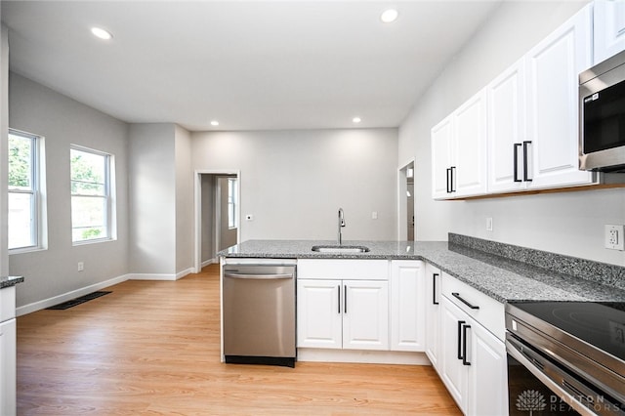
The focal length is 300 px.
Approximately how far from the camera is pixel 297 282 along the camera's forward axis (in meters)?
2.42

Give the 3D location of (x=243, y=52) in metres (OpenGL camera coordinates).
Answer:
(-0.68, 1.55, -2.99)

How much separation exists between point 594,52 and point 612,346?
105 centimetres

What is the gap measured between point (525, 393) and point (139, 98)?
16.5 ft

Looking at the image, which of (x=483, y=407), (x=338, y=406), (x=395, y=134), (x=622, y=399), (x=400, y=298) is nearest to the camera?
(x=622, y=399)

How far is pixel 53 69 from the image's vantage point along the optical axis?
340 cm

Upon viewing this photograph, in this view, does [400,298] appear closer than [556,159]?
No

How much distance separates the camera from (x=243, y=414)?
187 cm

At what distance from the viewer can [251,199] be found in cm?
595

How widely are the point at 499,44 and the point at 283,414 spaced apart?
9.81 feet

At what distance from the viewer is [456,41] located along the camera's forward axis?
9.07 feet

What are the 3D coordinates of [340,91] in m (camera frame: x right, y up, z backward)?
(0.37, 1.55, -3.98)

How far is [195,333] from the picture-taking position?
10.2ft

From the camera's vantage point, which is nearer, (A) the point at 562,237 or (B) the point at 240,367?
(A) the point at 562,237

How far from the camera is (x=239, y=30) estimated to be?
2.62m

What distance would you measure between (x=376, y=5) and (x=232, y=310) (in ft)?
8.60

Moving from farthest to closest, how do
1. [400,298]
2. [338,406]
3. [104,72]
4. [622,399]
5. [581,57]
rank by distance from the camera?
[104,72], [400,298], [338,406], [581,57], [622,399]

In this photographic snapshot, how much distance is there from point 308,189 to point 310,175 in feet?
0.95

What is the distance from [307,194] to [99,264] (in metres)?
3.67

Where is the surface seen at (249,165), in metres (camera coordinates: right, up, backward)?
(-1.25, 0.84, -5.95)

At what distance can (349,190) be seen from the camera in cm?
582

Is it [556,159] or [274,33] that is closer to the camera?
[556,159]

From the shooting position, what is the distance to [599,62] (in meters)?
1.10
